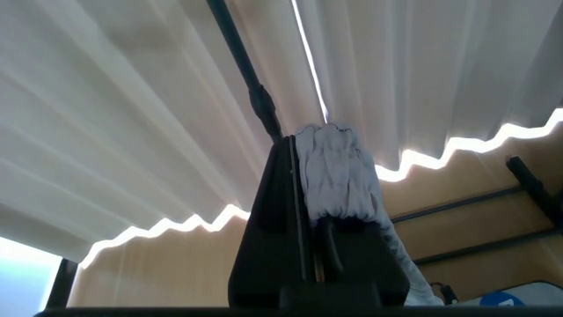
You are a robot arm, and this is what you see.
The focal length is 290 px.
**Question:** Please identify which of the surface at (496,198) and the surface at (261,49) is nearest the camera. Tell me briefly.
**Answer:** Should be the surface at (261,49).

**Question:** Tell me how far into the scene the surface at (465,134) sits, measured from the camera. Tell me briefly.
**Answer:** Approximately 1134 millimeters.

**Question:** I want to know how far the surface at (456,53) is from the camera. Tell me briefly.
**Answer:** Maybe 803 millimeters.

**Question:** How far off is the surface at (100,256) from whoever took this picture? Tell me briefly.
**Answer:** Roughly 1495 millimeters from the viewpoint.

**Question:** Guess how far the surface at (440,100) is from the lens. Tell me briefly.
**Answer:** Roughly 945 millimeters.

